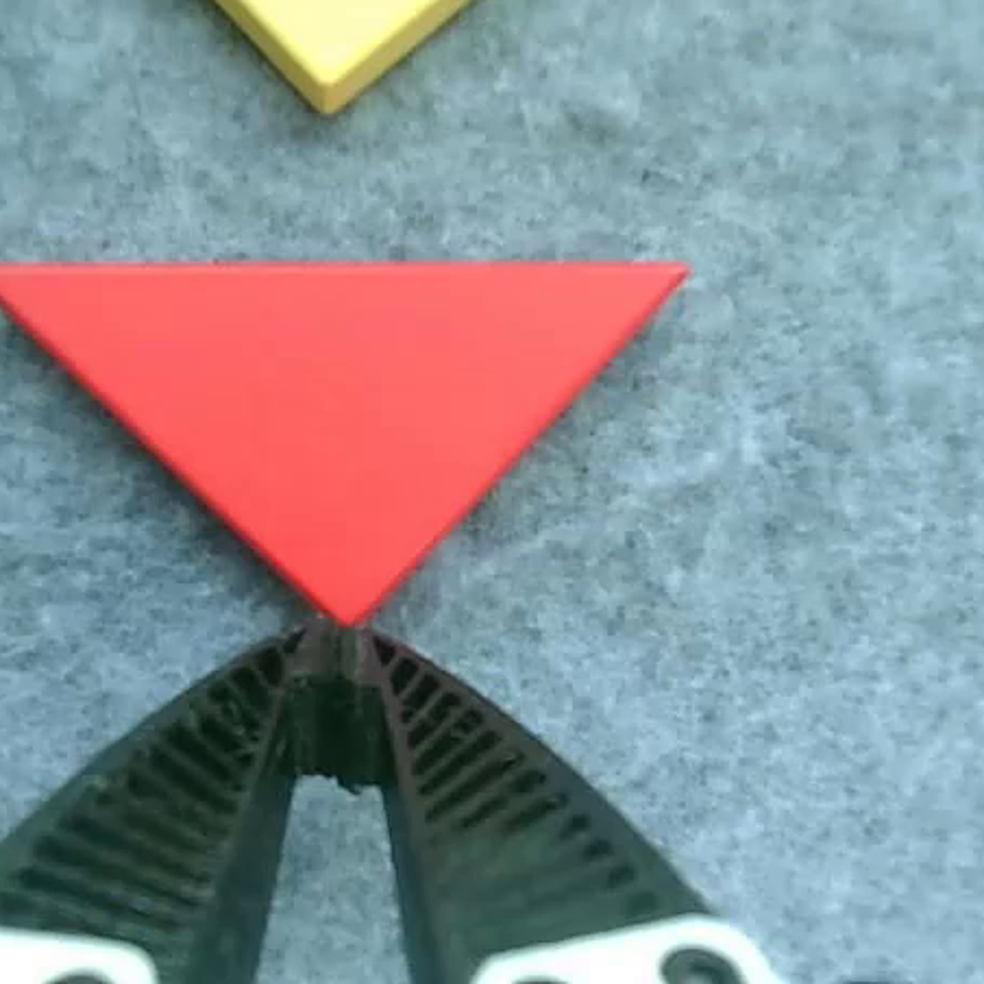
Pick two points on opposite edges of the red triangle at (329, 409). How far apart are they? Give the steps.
Real size ≈ 4.2 cm
Edge pixels: (329, 264), (329, 612)
Size in pixels = 612 - 264 = 348 px
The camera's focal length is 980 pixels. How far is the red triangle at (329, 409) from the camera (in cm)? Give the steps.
Depth = focal length * real size / size in pixels = 980 * 4.2 / 348 = 11.8 cm
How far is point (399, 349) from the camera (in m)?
0.118
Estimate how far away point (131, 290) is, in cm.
11.8
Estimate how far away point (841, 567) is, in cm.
13.7
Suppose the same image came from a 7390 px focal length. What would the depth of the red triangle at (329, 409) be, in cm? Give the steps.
Depth = focal length * real size / size in pixels = 7390 * 4.2 / 348 = 89.2 cm
